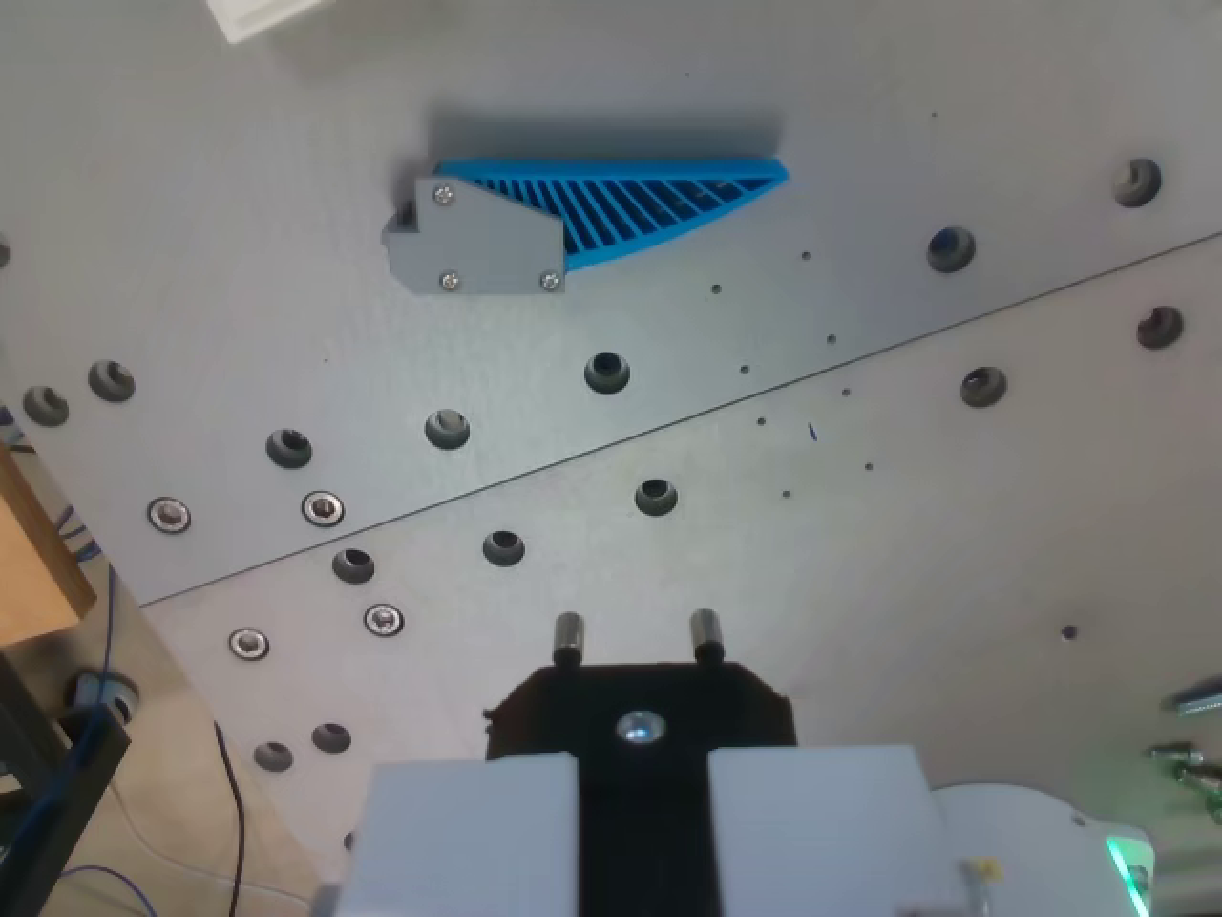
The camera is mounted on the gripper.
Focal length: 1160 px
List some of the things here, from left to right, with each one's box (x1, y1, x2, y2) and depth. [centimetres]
1. metal fitting: [147, 497, 191, 535], 49.6 cm
2. metal fitting: [229, 627, 269, 661], 52.7 cm
3. metal fitting: [302, 491, 344, 527], 49.6 cm
4. metal fitting: [365, 604, 405, 638], 52.2 cm
5. white plastic object: [934, 783, 1155, 917], 58.5 cm
6. metal fitting: [1146, 741, 1205, 766], 56.8 cm

